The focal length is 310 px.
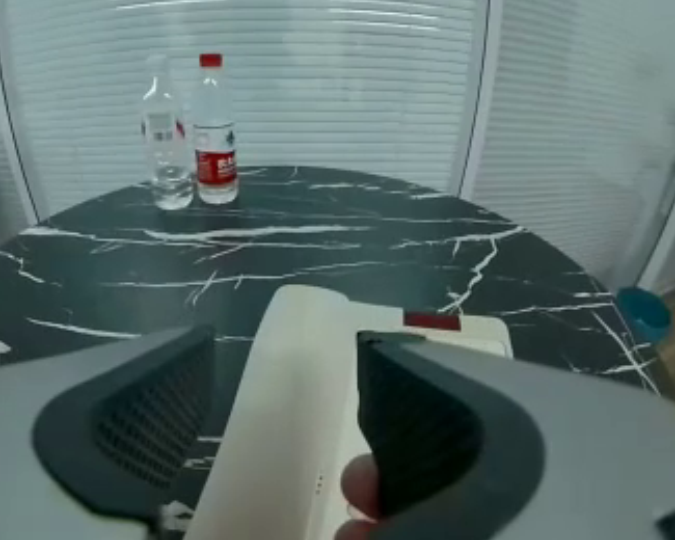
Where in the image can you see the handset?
[262,482]

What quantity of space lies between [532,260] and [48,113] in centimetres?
95.4

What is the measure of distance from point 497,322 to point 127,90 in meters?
0.70

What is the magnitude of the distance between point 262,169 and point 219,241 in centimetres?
25.9

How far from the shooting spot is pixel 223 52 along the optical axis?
1.511 ft

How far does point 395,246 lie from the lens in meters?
0.41

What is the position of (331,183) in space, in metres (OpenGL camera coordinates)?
(-0.009, 0.152, -0.546)

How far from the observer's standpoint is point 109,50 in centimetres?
40.7

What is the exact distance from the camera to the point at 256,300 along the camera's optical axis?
12.14 inches

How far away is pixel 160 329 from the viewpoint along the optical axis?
0.26 m

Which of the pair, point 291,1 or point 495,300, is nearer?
point 495,300

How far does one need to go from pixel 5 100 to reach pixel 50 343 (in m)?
0.66

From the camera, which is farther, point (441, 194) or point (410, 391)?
point (441, 194)

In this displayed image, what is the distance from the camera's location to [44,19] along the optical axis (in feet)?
1.06

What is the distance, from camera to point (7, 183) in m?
0.53

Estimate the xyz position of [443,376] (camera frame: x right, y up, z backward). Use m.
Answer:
(0.027, -0.028, -0.083)

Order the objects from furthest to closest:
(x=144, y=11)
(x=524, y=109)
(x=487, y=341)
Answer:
(x=524, y=109)
(x=144, y=11)
(x=487, y=341)

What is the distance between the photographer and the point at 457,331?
0.21 m
